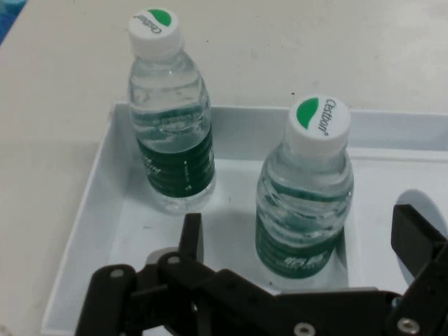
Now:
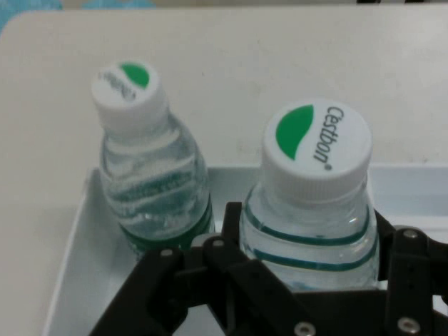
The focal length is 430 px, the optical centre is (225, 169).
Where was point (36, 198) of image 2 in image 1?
[62, 136]
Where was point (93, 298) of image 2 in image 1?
[112, 210]
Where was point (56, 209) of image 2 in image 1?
[79, 145]
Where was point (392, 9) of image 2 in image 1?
out of view
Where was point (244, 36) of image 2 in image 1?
[247, 10]
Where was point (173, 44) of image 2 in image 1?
[184, 14]
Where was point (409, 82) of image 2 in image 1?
[387, 57]
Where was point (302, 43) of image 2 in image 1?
[297, 19]
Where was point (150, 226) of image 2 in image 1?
[163, 142]
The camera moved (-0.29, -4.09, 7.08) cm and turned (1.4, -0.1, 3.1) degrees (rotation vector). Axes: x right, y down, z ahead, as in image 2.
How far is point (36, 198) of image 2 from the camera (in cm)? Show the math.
In image 1: (62, 136)
Lens distortion: small
Corrected for the turn = (62, 136) rotated by (-1.4, 0.1, -3.1) degrees = (62, 155)
Shift in y = 155 - 198 = -43 px
Pixels from centre = 155 - 169 = -14 px
Depth = (focal length * move down - pixels from centre * move ahead) / shift = (430 * (-4.09) - (-14) * 7.08) / (-43) = (-1758.7 - (-99.12)) / (-43) = -1659.58 / (-43) = 38.6 cm
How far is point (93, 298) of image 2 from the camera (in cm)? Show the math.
In image 1: (112, 210)
Lens distortion: small
Corrected for the turn = (112, 210) rotated by (-1.4, 0.1, -3.1) degrees = (115, 227)
Shift in y = 227 - 298 = -71 px
Pixels from centre = 227 - 169 = 58 px
Depth = (focal length * move down - pixels from centre * move ahead) / shift = (430 * (-4.09) - 58 * 7.08) / (-71) = (-1758.7 - 410.64) / (-71) = -2169.34 / (-71) = 30.6 cm
